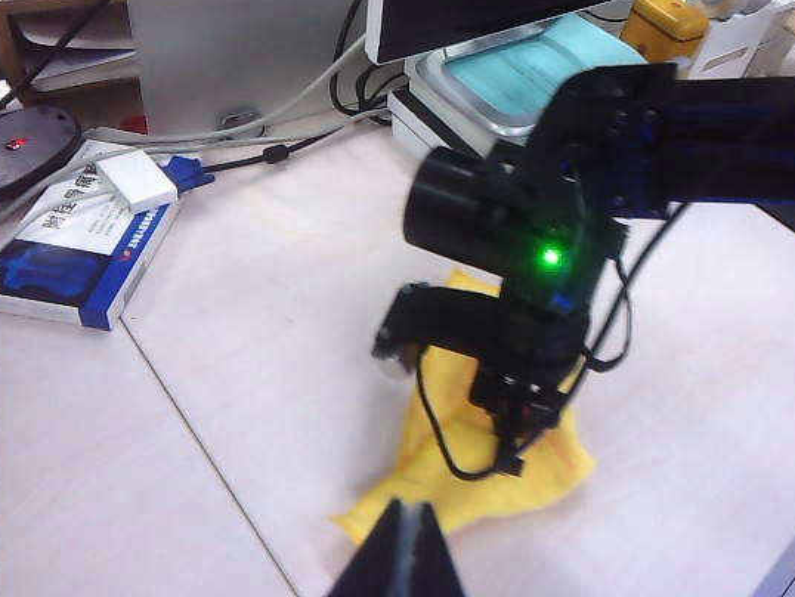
The gripper's remaining advance to be level with the yellow rag is 26.5 cm.
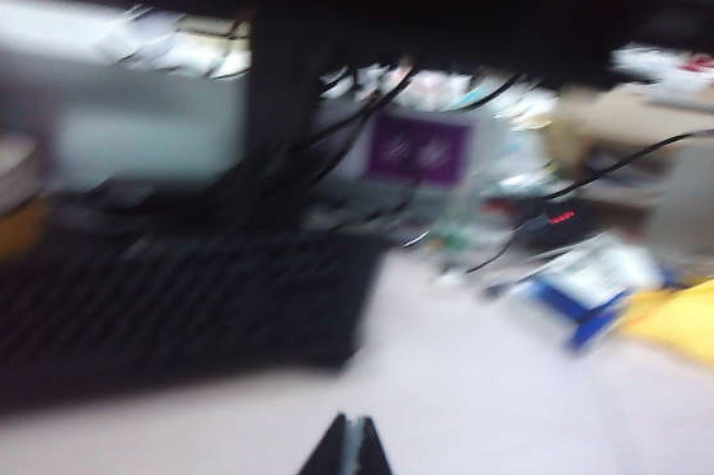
The gripper's remaining advance to be level with the black keyboard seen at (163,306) is 29.8 cm.
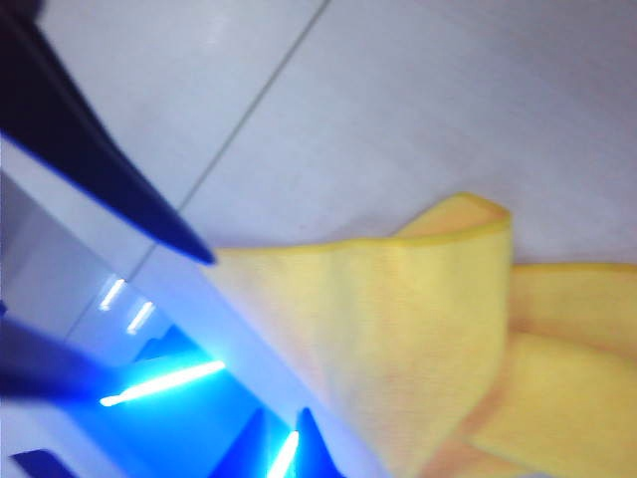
The gripper's remaining advance to be level with the yellow rag is 10.7 cm.
